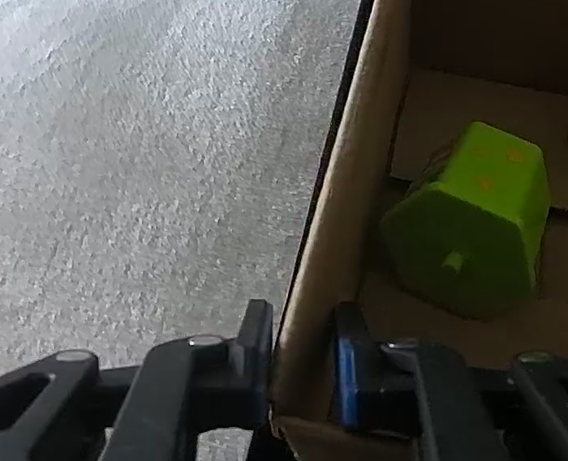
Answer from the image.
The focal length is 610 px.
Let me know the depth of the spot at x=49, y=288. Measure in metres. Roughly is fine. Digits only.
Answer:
0.25
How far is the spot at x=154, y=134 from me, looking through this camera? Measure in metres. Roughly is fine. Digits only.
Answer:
0.28
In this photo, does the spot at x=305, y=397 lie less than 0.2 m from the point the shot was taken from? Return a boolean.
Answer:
True
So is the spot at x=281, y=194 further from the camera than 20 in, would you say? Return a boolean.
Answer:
False
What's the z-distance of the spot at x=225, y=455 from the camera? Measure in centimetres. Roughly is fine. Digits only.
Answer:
20
